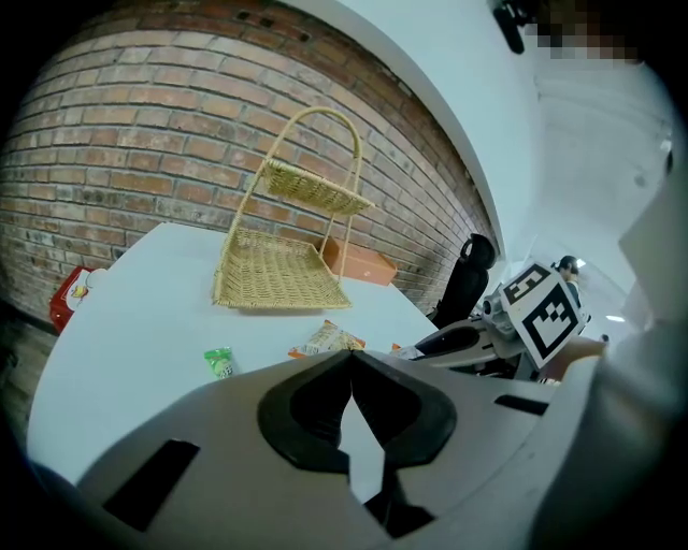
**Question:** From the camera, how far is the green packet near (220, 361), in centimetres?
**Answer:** Approximately 14.1 cm.

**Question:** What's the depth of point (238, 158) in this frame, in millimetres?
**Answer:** It's 328 mm away.

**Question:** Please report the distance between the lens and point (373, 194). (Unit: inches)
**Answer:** It's 22.4 in away.

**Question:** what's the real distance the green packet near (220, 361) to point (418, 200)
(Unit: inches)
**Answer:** My estimate is 33.0 in.

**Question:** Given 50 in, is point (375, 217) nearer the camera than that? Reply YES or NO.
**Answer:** YES.

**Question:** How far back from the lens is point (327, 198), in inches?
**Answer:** Looks like 8.0 in.

